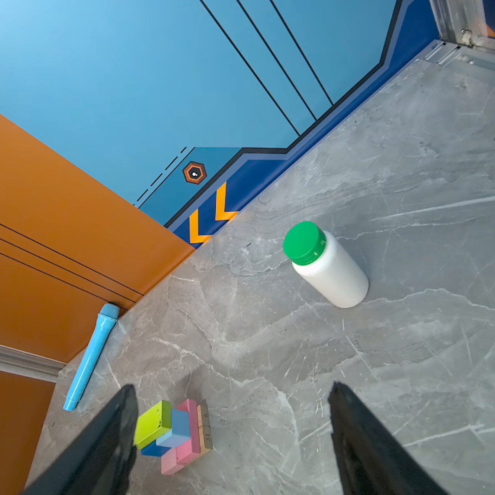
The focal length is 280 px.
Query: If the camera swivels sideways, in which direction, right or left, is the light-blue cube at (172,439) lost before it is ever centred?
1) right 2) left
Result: 1)
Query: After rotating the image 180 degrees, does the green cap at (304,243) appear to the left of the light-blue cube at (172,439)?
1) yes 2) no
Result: 1)
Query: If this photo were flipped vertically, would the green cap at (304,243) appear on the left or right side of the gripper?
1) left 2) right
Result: 2)
